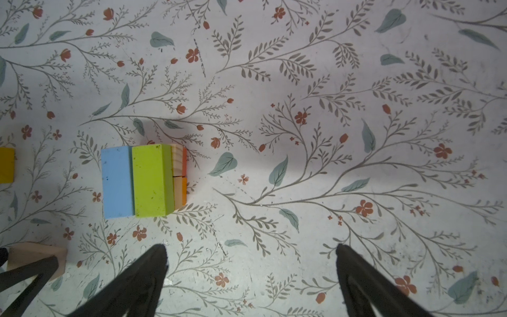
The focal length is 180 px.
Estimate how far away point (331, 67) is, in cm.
18.9
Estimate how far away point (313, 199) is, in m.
0.183
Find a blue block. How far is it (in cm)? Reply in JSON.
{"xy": [116, 181], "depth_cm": 16.1}
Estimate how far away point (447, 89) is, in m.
0.175
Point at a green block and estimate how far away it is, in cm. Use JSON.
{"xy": [150, 181], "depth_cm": 15.7}
